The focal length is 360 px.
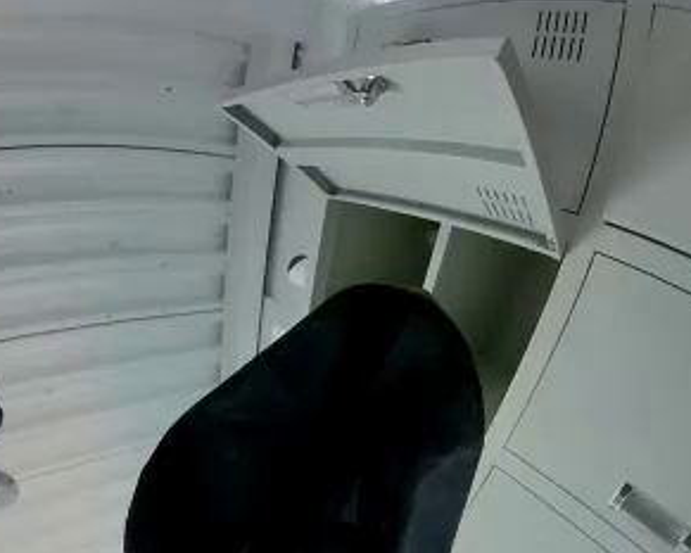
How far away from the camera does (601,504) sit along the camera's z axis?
32.1 centimetres

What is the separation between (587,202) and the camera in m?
0.37

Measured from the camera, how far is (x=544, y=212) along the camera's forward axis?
13.41 inches

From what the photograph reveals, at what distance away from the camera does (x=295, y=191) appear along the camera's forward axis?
1.56 m

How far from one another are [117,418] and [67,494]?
53.3 centimetres

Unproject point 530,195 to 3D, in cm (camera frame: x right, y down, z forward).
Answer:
(17.8, -8.6, 35.0)

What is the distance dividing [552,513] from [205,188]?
169.9 centimetres

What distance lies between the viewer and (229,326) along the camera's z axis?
1763 mm

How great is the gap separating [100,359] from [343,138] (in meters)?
1.50

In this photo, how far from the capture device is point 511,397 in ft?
1.37

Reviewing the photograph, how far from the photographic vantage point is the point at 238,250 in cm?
168.2

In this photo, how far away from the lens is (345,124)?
1.454 feet

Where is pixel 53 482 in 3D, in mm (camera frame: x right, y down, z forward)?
(-1477, 917, 1241)

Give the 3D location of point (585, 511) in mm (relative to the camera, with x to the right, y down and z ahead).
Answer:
(305, 258, 332)

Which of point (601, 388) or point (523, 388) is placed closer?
point (601, 388)

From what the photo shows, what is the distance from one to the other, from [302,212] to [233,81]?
69.7 cm

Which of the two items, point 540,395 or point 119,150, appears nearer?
point 540,395

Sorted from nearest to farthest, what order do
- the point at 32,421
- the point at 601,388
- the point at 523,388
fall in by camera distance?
the point at 601,388, the point at 523,388, the point at 32,421

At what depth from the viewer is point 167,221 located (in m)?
1.53

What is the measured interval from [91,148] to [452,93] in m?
1.46

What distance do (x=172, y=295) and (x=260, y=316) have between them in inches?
16.82

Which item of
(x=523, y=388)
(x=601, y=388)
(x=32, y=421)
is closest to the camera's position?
(x=601, y=388)

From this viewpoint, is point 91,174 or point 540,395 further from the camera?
point 91,174
